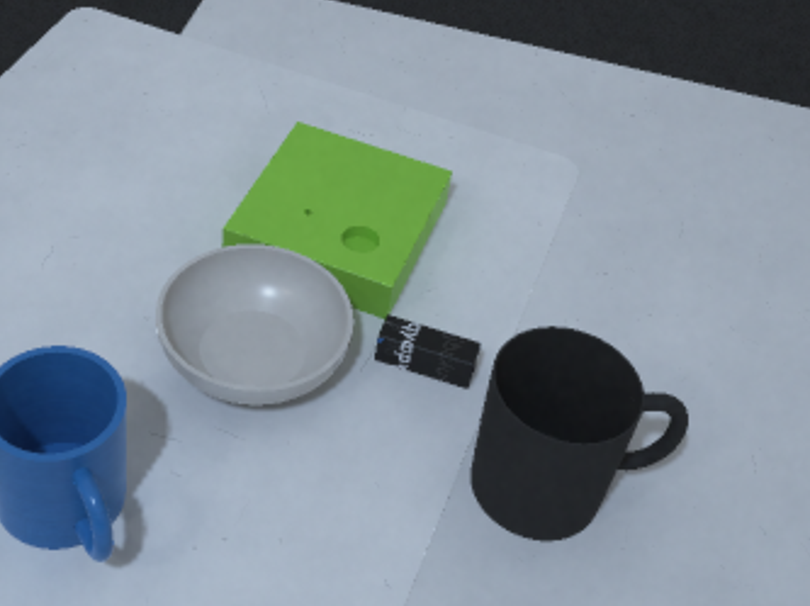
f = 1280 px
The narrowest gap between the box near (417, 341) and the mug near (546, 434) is 3.5 centimetres.
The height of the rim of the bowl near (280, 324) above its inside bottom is 3.2 centimetres.
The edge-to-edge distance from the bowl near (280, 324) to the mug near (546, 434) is 8.8 centimetres.
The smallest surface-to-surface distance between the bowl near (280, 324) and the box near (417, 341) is 1.8 centimetres.
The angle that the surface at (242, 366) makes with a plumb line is 90°.
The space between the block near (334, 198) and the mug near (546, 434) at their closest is 10.5 centimetres.
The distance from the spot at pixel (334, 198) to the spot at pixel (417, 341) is 12.7 centimetres.
